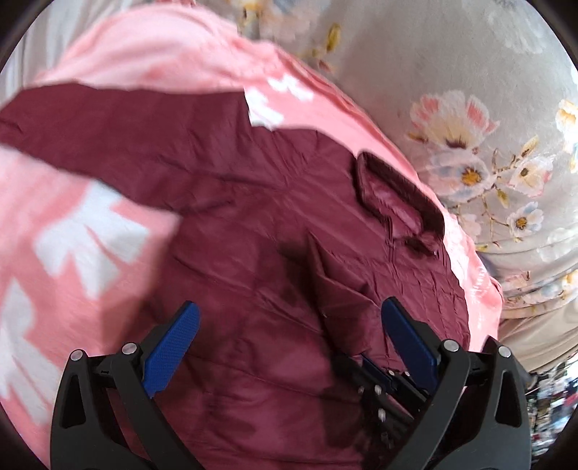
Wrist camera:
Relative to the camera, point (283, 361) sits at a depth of 16cm.
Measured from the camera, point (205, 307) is 15cm away.
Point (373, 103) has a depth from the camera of 40cm.
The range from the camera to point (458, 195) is 50cm.
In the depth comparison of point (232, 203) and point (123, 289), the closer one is point (123, 289).
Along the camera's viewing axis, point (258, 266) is 19cm out.
